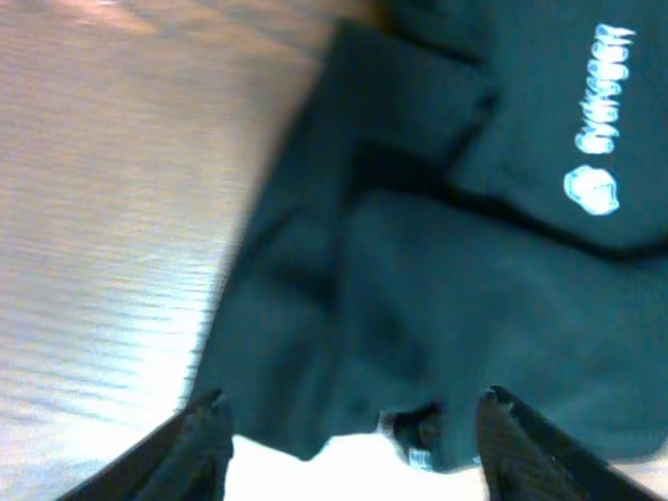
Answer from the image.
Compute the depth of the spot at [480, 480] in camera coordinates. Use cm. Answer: 22.9cm
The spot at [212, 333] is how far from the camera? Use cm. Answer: 21.3cm
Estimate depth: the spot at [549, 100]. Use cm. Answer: 22.2cm
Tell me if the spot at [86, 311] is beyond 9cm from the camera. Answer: yes
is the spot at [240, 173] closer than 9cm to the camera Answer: no
